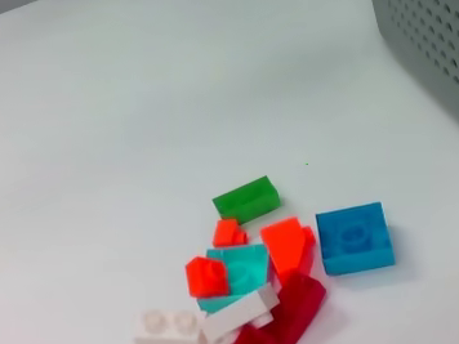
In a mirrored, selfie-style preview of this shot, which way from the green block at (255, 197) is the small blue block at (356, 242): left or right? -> left
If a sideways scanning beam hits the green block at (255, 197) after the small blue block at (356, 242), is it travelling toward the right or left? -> left
